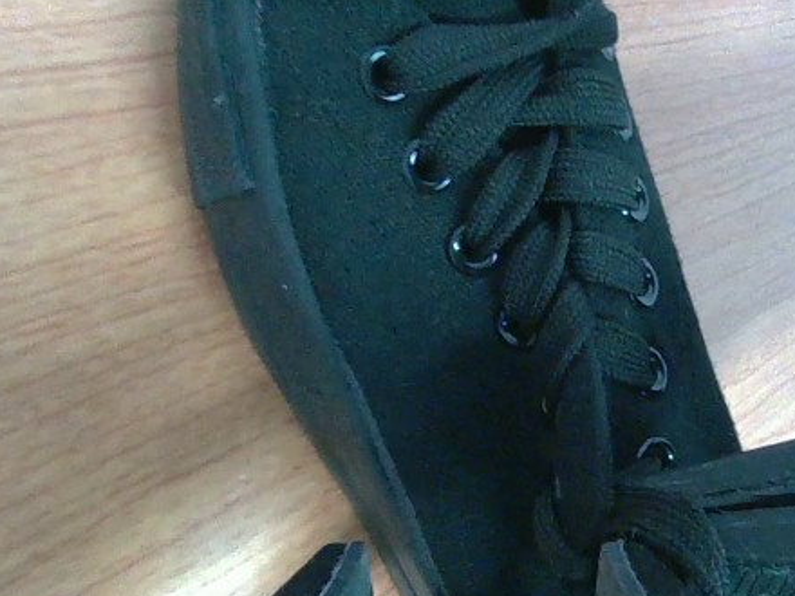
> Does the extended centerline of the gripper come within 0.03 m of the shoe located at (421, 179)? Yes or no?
no
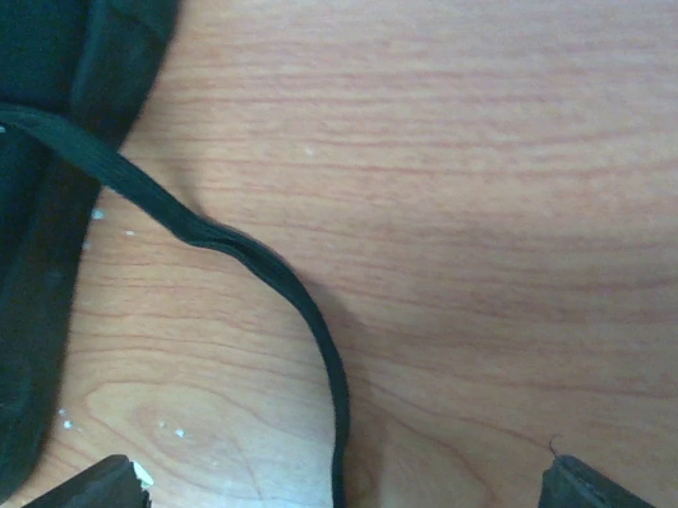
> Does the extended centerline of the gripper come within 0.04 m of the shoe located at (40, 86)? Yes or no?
no
